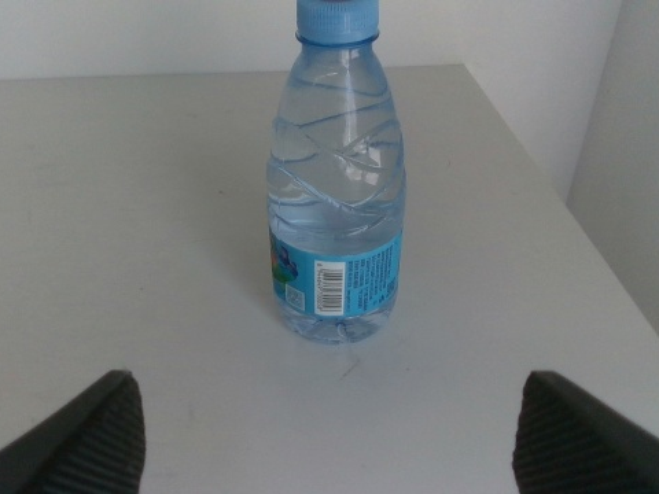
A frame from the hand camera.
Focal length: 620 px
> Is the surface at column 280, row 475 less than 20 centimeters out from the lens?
no
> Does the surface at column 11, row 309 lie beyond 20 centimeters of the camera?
yes
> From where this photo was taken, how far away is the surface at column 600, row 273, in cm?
38.0 centimeters
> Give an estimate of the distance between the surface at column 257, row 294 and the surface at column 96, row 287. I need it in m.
0.092 meters
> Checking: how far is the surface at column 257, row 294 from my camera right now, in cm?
35.3 centimeters
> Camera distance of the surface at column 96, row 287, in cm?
35.1 centimeters
